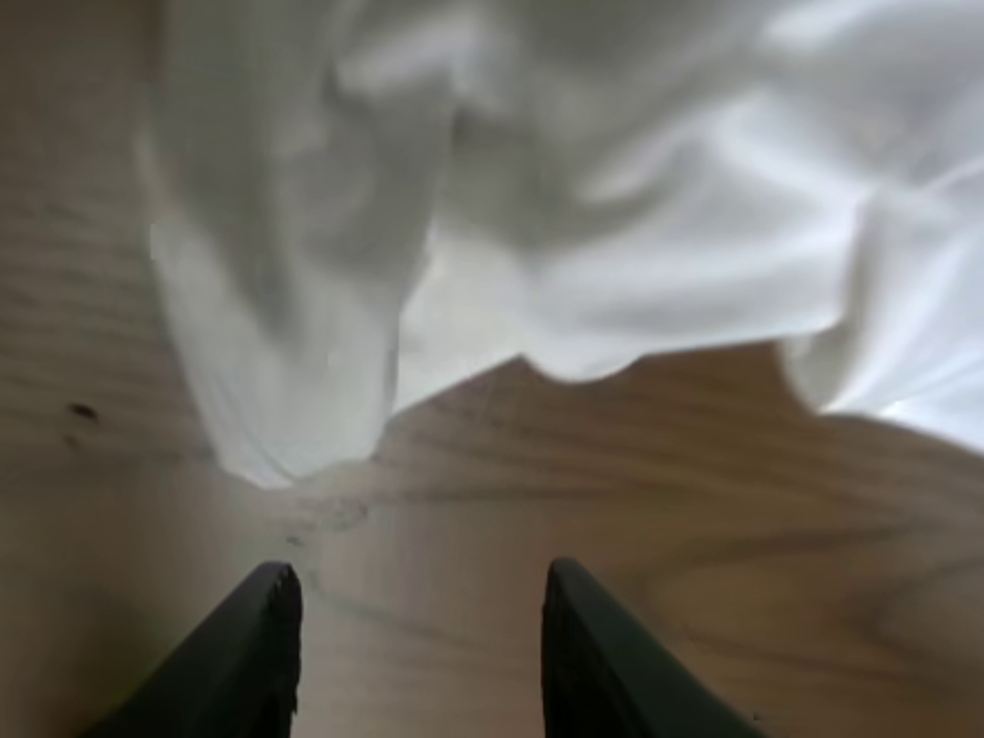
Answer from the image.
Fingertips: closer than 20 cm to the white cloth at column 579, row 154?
yes
